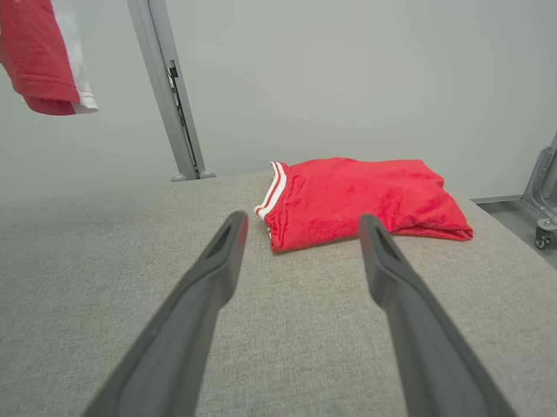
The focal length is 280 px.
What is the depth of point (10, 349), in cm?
19.3
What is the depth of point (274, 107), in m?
0.652
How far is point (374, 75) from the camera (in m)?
0.644
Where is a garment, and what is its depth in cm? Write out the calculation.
Location: (329, 190)
Edges: (255, 207), (450, 196)
Span in the image = √((450 − 255)² + (207 − 196)²) = 195 px
Real span ≈ 21.5 cm
Distance from the camera = focal length × real span ÷ span in the image = 280 × 21.5 ÷ 195 = 30.9 cm
